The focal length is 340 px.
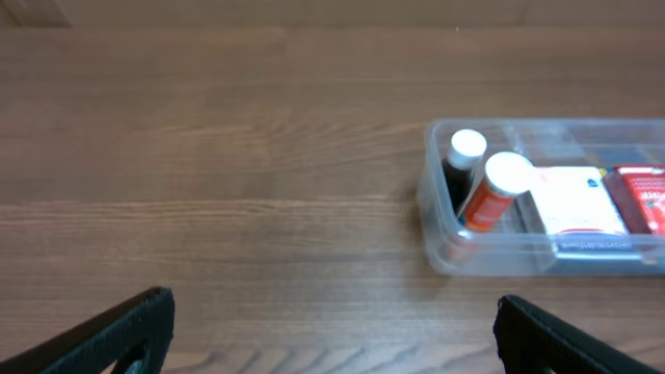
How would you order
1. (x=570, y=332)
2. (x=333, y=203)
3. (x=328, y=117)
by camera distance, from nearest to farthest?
(x=570, y=332), (x=333, y=203), (x=328, y=117)

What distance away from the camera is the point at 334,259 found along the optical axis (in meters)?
0.347

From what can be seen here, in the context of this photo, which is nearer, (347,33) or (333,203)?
(333,203)

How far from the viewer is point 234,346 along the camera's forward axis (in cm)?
29.7

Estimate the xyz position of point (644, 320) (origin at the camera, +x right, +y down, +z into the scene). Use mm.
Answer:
(293, 125, 316)

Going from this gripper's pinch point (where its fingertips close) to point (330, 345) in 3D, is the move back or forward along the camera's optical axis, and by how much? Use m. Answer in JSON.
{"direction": "forward", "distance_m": 0.204}

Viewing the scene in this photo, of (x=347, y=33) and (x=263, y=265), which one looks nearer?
(x=263, y=265)

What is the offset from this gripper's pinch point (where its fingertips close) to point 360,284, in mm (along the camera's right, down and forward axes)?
(26, 61, 237)

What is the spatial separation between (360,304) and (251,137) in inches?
9.97

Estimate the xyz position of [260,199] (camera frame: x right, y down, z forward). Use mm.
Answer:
(-85, 14, 387)

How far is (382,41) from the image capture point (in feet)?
1.910

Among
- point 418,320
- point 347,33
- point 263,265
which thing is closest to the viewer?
point 418,320

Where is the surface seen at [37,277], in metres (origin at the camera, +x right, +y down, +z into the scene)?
(-0.293, 0.089, 0.329)

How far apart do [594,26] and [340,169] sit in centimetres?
59.2

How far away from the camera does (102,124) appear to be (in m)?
0.455

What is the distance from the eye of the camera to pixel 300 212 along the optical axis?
0.378 meters

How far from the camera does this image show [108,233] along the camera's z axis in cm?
35.9

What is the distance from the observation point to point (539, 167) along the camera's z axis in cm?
36.9

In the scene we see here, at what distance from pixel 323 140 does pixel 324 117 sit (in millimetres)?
43

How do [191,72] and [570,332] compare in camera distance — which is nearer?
[570,332]

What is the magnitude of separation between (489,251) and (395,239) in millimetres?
103

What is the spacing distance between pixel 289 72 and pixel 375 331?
397 mm

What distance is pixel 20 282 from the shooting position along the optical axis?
327 mm

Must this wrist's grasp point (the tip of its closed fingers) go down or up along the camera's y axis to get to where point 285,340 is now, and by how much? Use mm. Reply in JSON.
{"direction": "down", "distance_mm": 103}

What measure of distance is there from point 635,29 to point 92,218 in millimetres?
919

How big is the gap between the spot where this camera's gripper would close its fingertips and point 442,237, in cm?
23.7

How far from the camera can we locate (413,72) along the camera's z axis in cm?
53.2
